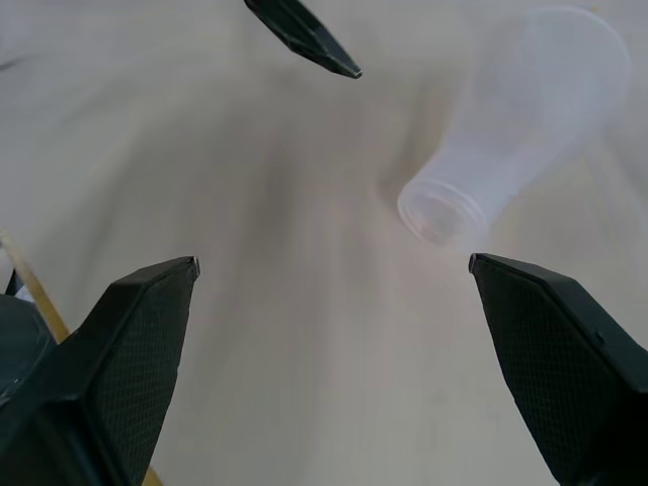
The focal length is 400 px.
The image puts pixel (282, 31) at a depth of 0.20 m.
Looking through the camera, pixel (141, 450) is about 0.07 m away.
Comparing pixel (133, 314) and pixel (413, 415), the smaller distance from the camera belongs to pixel (133, 314).
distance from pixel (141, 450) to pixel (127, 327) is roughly 0.02 m
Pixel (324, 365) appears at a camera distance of 0.18 m.
